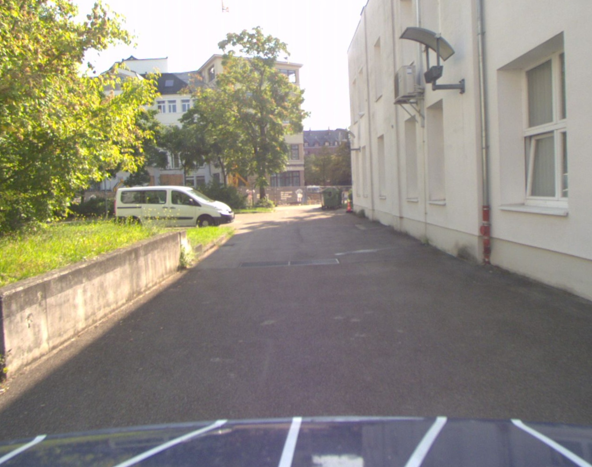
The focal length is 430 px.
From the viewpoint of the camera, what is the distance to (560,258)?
553 cm

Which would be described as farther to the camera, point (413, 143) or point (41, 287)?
point (413, 143)

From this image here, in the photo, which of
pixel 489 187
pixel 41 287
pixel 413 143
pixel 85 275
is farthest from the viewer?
pixel 413 143

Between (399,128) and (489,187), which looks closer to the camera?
(489,187)

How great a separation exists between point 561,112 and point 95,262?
6.73m

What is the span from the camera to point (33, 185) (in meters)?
7.73

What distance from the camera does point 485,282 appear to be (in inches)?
288

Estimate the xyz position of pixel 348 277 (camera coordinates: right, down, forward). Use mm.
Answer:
(1028, 816, 8234)

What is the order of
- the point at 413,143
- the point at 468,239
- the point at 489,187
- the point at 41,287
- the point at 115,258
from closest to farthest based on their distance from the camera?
the point at 41,287, the point at 115,258, the point at 489,187, the point at 468,239, the point at 413,143

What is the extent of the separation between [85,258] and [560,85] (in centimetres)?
693

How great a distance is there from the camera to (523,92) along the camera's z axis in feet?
22.1

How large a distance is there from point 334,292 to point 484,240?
2748 mm

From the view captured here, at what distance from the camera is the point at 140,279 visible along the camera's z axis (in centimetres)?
661

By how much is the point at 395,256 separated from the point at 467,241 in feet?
7.47

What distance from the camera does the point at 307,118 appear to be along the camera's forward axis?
35.2m

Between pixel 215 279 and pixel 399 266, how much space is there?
12.6 feet

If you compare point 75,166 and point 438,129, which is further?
point 438,129

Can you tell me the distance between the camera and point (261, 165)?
3388 centimetres

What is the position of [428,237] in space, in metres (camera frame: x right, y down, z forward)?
(3.28, 0.06, 10.51)

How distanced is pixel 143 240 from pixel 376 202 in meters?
10.7

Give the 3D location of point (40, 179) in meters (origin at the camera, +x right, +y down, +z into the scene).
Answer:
(-4.76, -1.03, 7.96)

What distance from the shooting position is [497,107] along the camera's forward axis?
6.85 meters

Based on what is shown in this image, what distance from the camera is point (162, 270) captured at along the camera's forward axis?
7769mm
